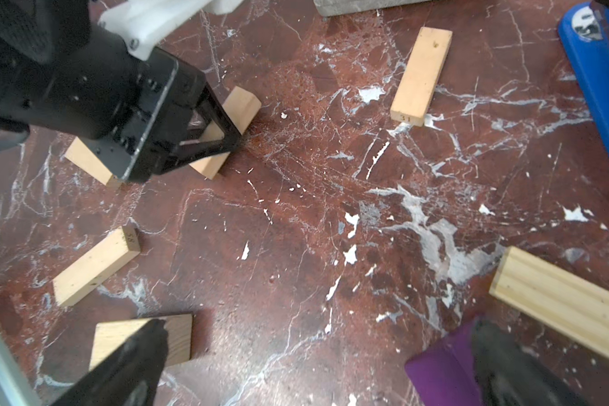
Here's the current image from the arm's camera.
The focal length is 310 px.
(1) Is the grooved pale block seen at (564, 304)'s center x pixel coordinate greater than the purple block seen at (442, 374)'s?
Solution: yes
(2) To keep the purple block seen at (442, 374) from colliding with the grooved pale block seen at (564, 304), which sideways direction in the image should it not be moved, left or right?
Solution: right
